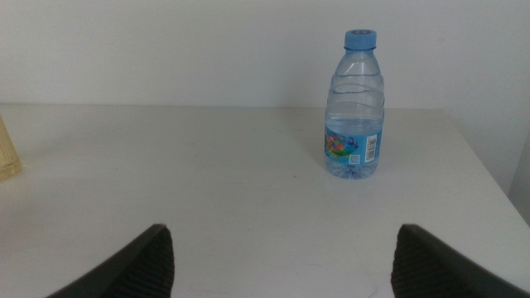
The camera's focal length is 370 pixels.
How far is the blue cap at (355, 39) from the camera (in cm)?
35.8
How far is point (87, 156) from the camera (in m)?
0.51
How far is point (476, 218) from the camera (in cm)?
37.7
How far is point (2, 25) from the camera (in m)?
0.64
